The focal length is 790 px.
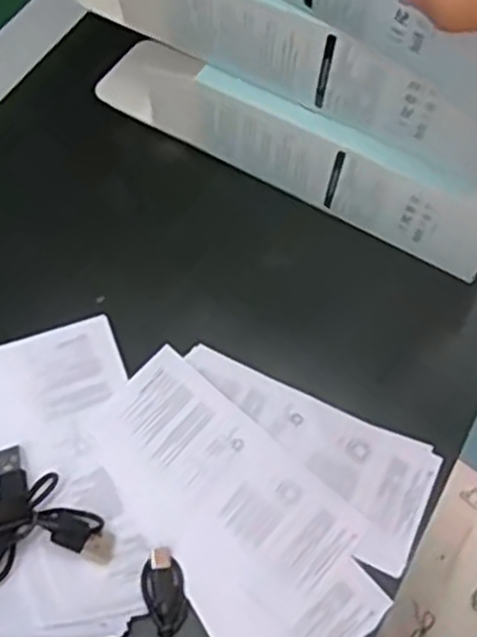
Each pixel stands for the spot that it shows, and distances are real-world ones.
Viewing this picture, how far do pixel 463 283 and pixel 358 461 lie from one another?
0.11 meters

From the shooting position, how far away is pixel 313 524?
343mm

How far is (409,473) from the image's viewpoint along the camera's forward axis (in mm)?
355

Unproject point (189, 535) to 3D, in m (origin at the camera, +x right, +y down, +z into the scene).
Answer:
(-0.021, 0.091, 0.336)

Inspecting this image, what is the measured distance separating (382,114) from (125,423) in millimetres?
178

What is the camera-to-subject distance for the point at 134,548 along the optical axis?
1.081 feet

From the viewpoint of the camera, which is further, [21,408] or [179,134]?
[179,134]

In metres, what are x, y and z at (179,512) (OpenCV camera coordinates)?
(-0.026, 0.082, 0.340)

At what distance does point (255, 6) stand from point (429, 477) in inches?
8.49

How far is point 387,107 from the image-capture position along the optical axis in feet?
1.13

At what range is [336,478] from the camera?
1.155 feet

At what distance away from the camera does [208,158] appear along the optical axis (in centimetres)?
42.9

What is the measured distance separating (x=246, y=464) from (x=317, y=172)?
0.482ft

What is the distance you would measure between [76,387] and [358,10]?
0.657 feet

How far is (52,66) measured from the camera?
0.42m

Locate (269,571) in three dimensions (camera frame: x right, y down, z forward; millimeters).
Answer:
(12, 104, 334)

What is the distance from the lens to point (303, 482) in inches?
13.81

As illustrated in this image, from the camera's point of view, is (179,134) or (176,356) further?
(179,134)

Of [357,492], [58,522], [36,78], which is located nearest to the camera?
[58,522]

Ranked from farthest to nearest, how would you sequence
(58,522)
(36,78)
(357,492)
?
(36,78)
(357,492)
(58,522)

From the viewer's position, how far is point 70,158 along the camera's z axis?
424mm

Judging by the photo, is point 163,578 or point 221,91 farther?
point 221,91

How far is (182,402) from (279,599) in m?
0.09
